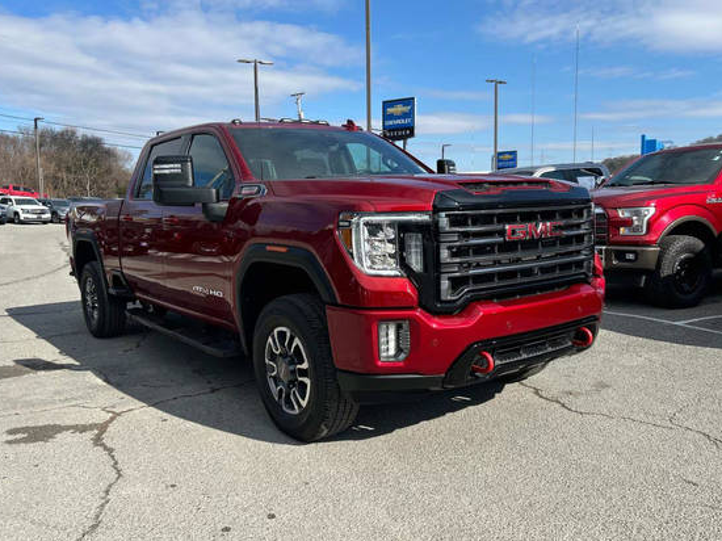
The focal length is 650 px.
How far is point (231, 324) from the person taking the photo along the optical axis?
4415 millimetres

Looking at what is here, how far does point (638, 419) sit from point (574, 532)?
5.10 ft

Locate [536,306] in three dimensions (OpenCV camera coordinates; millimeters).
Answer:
(968, 199, 3591)

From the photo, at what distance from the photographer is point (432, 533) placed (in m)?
2.78

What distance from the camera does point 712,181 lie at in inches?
305

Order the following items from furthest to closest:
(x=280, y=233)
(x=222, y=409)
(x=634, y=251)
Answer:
1. (x=634, y=251)
2. (x=222, y=409)
3. (x=280, y=233)

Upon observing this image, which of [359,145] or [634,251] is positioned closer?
[359,145]

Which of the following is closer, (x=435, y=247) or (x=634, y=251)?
(x=435, y=247)

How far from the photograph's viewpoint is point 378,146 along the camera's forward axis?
5238mm

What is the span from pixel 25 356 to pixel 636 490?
534 centimetres

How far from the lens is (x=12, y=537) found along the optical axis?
9.12 feet

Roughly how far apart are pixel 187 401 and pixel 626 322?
15.4 feet

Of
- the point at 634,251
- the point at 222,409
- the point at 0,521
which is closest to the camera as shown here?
the point at 0,521

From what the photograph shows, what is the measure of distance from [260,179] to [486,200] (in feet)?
5.20

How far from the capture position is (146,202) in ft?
18.2

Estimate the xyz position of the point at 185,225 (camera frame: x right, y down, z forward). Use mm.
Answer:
(-1294, -335, 4743)

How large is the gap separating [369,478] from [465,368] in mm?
748

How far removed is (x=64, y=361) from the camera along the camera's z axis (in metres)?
5.88

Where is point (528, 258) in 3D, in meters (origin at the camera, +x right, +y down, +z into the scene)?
(0.95, -0.07, 3.67)

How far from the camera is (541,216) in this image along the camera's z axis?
3747 millimetres

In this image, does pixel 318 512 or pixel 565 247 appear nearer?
pixel 318 512

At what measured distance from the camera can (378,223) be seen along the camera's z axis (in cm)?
324

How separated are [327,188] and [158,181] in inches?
51.1
